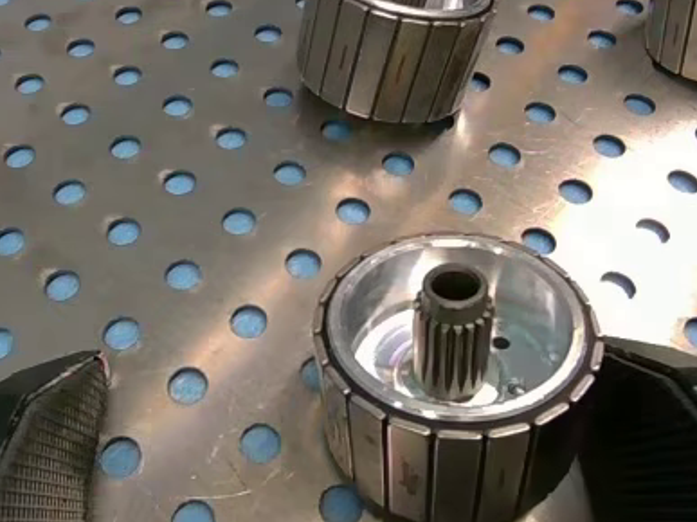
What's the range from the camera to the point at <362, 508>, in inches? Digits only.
3.9

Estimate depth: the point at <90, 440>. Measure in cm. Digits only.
9.7

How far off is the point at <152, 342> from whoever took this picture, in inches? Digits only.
4.4

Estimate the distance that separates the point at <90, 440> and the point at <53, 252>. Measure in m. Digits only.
0.040

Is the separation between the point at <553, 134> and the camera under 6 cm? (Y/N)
N

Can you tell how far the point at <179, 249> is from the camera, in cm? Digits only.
12.4

